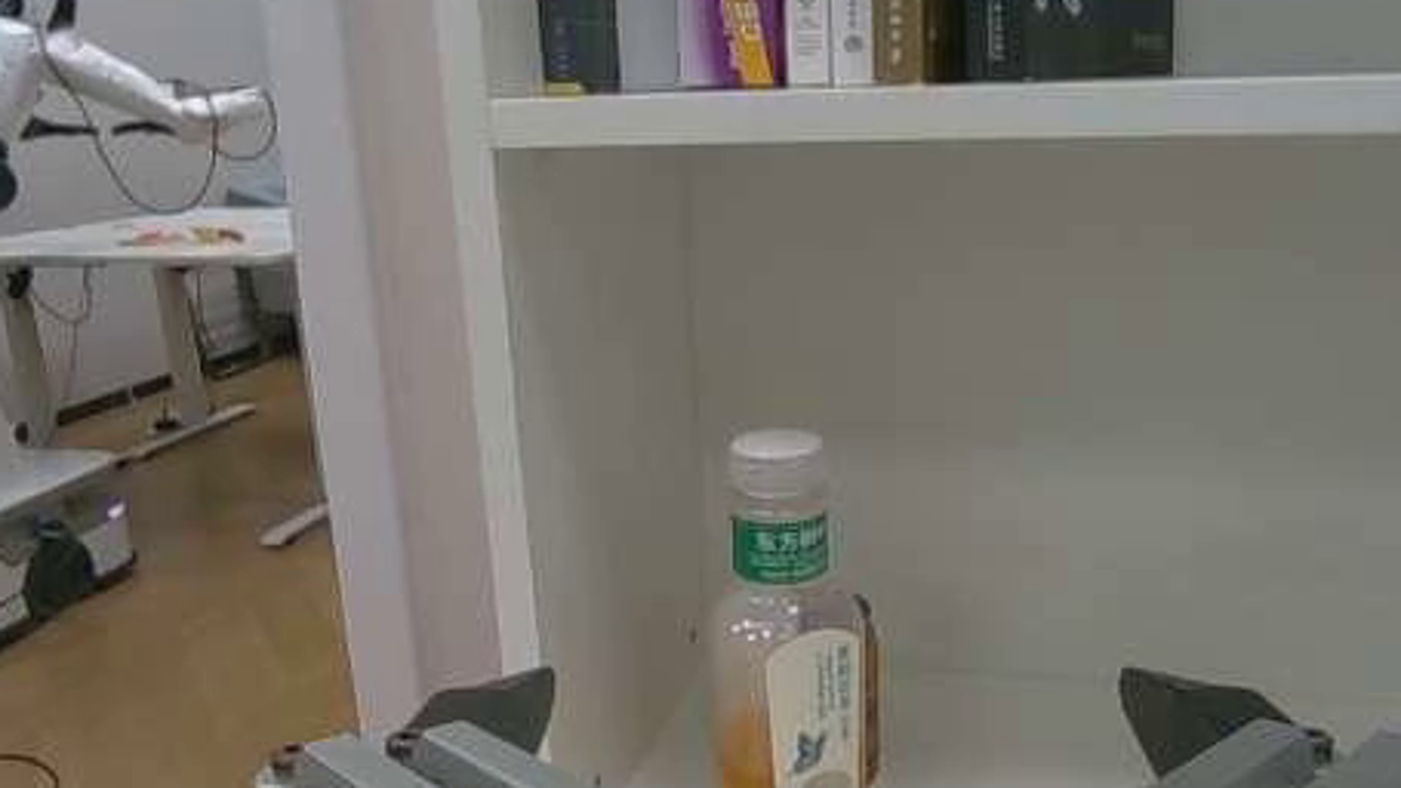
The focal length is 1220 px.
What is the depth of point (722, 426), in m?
0.720
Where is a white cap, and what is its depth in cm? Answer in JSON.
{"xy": [777, 460], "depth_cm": 49.2}
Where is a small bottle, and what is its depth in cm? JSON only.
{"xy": [795, 666], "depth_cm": 49.9}
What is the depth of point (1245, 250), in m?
0.628
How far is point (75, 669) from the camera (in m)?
2.433
